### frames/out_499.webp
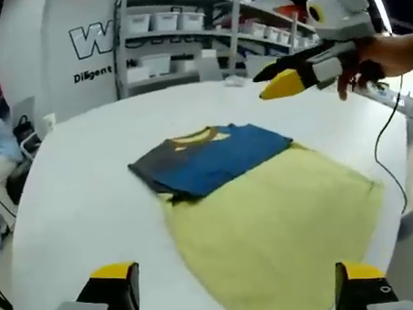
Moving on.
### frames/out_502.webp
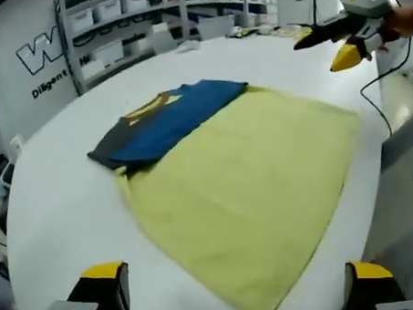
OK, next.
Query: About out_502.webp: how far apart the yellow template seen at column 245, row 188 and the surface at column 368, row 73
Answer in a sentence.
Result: It comes to 70.3 cm.
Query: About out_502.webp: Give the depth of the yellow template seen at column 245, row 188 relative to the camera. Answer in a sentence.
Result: The depth is 20.8 cm.
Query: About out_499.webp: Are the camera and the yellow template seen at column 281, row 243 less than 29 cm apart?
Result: yes
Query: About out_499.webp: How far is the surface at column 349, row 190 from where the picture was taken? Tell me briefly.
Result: Maybe 27.5 cm.
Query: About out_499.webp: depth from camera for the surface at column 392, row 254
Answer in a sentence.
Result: I'd say 14.6 cm.
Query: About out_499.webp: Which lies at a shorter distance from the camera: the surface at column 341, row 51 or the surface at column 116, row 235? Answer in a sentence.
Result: The surface at column 341, row 51 is closer.
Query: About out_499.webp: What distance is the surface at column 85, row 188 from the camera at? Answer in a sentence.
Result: The depth is 31.8 cm.
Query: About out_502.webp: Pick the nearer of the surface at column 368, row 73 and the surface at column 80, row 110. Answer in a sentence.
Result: The nearer one is the surface at column 368, row 73.
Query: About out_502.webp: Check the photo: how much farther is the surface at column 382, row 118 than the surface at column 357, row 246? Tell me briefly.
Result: About 13.9 cm further away.
